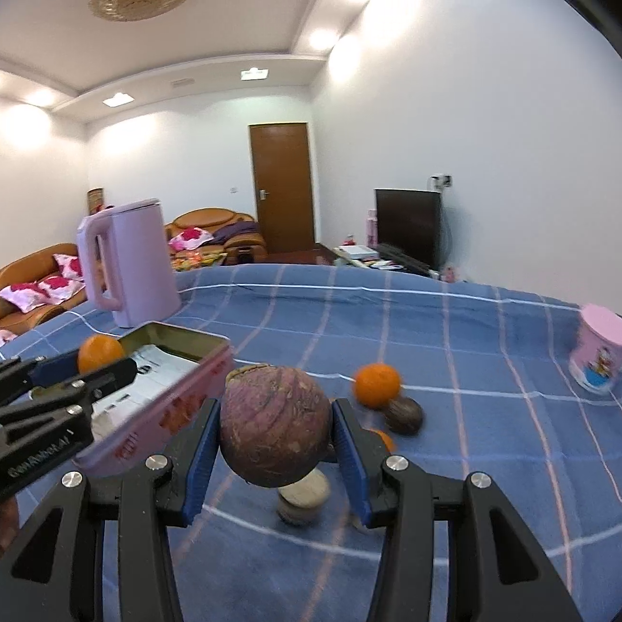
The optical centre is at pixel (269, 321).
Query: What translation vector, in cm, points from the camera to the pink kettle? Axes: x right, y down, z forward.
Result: (-22.8, -6.7, 46.8)
